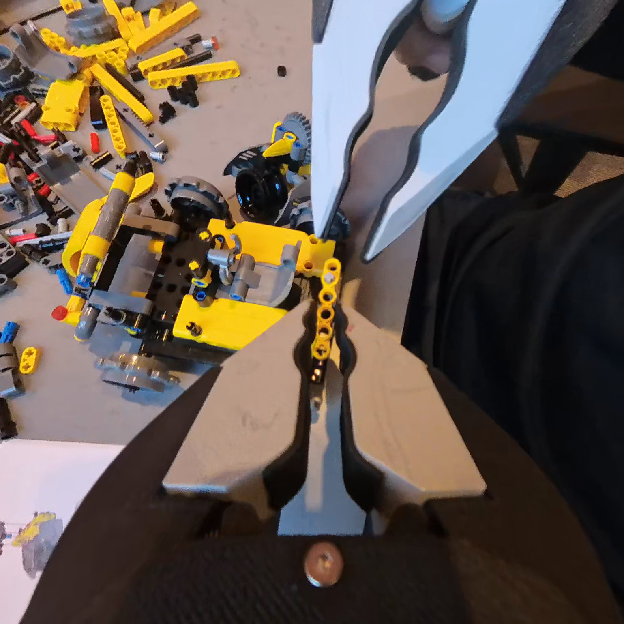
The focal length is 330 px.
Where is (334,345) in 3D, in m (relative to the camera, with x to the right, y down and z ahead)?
(0.015, 0.023, 0.206)

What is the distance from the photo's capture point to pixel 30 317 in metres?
0.21

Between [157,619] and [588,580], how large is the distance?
0.212ft

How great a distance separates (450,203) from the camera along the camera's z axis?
343 millimetres

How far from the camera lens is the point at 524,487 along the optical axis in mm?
60

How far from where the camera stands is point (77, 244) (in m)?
0.16

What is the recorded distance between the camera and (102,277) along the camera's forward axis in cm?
17.9

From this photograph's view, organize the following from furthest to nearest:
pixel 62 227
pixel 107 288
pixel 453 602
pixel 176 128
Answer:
pixel 176 128 > pixel 62 227 > pixel 107 288 > pixel 453 602

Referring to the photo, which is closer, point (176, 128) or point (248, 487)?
point (248, 487)

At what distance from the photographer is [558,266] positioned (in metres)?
0.20

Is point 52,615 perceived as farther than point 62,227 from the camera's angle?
No

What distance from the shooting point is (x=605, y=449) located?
0.508ft

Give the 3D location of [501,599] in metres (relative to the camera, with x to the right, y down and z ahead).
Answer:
(0.027, 0.041, 0.042)

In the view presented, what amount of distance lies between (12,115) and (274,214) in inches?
8.58

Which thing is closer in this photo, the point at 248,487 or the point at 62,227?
the point at 248,487

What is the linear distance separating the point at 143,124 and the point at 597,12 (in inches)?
10.54

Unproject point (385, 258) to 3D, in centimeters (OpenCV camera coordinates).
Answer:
(5.3, -3.6, 23.1)

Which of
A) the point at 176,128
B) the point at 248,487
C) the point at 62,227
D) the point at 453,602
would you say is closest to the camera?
the point at 453,602

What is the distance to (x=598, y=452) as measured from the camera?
15.7 cm

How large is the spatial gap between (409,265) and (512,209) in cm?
17.2

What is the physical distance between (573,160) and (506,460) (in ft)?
1.49

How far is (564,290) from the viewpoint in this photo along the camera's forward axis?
0.19 meters

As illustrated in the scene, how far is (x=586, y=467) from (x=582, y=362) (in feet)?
0.18
